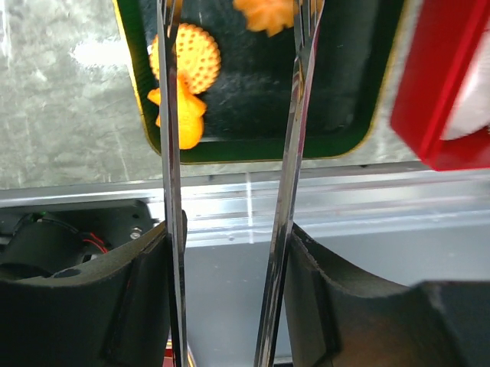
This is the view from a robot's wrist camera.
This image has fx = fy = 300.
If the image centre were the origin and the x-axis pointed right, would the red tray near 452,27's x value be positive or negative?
positive

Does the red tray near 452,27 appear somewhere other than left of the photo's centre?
yes

